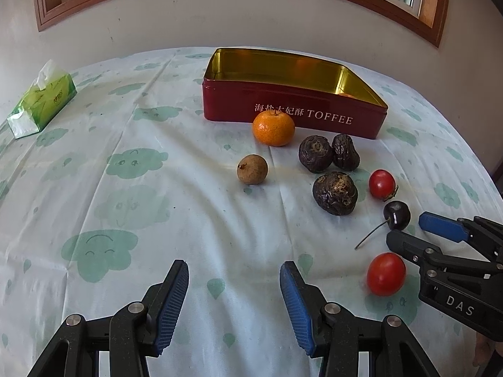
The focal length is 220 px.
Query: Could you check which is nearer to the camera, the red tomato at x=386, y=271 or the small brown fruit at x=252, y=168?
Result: red tomato
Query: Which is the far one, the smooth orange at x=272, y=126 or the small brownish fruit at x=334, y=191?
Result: smooth orange
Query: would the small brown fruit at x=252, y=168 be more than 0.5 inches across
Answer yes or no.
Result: Yes.
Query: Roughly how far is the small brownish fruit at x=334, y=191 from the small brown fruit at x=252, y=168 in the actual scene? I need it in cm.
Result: 6.7
